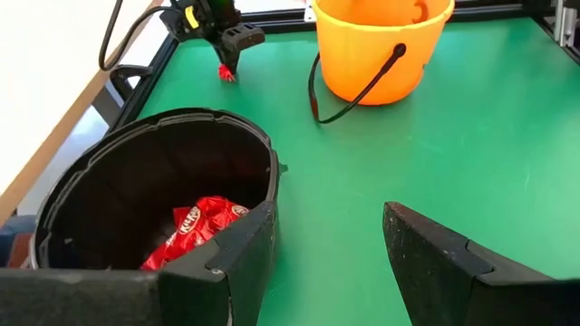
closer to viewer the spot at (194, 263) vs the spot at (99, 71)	spot at (194, 263)
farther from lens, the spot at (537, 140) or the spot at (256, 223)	spot at (537, 140)
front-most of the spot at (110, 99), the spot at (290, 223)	spot at (290, 223)
